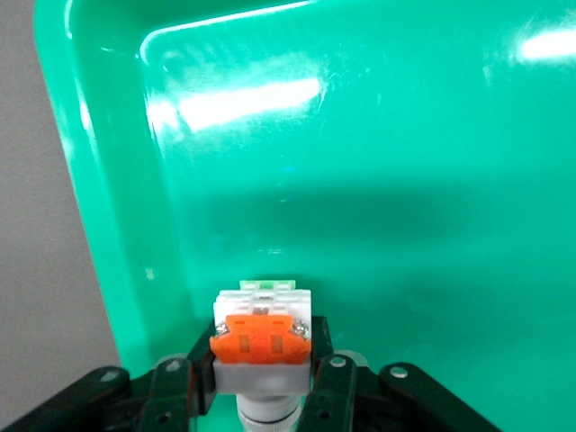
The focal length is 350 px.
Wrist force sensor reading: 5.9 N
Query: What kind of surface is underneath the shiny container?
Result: A plain grey surface
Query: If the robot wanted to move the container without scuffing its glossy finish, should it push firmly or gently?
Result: Gently
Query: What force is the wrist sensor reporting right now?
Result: 5.9 N
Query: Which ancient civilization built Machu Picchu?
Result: Machu Picchu was built by the Inca in the 15th century.
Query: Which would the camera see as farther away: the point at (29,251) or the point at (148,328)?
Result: The point at (29,251)
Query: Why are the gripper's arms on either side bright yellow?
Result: They aren't yellow; they're black.
